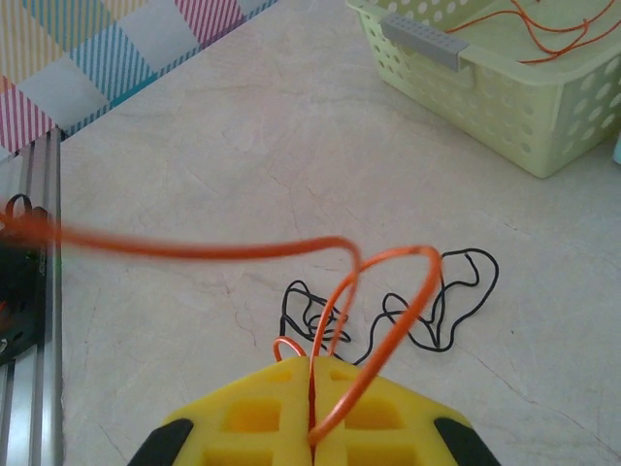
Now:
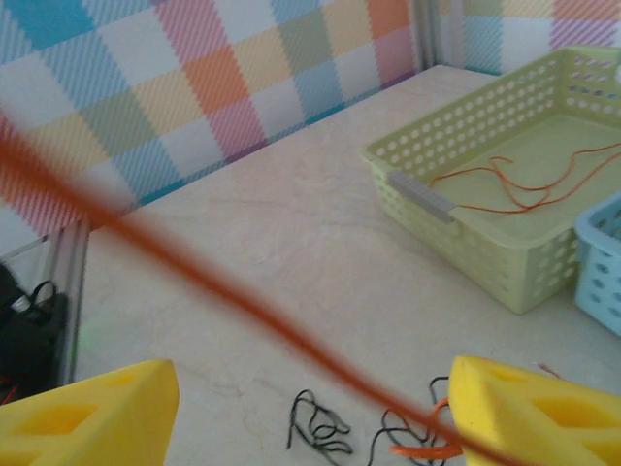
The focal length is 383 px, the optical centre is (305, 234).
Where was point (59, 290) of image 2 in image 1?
[36, 204]
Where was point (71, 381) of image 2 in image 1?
[58, 292]
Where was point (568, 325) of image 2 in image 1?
[601, 185]
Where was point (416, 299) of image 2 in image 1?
[420, 173]
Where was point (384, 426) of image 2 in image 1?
[385, 311]
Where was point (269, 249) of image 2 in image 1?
[252, 136]
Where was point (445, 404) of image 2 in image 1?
[453, 282]
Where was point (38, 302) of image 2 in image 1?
[15, 218]
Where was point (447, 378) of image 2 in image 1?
[455, 253]
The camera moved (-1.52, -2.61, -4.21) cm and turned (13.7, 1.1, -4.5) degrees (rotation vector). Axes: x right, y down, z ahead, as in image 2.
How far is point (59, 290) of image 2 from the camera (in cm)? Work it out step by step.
Same point in image 1: (36, 204)
Lens distortion: small
With the camera's turn undone = (36, 204) rotated by (-13.7, -1.1, 4.5) degrees = (24, 274)
Parallax in x = 24 - 59 = -35 px
Pixels from centre = 24 - 305 = -281 px
Depth = (focal length * move right - pixels from centre * move ahead) / parallax = (383 * (-1.52) - (-281) * (-4.21)) / (-35) = (-582.16 - 1183.01) / (-35) = -1765.17 / (-35) = 50.4 cm
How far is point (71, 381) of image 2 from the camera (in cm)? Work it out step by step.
Same point in image 1: (58, 292)
Lens distortion: small
With the camera's turn undone = (58, 292) rotated by (-13.7, -1.1, 4.5) degrees = (24, 370)
Parallax in x = 24 - 71 = -47 px
Pixels from centre = 24 - 305 = -281 px
Depth = (focal length * move right - pixels from centre * move ahead) / parallax = (383 * (-1.52) - (-281) * (-4.21)) / (-47) = (-582.16 - 1183.01) / (-47) = -1765.17 / (-47) = 37.6 cm
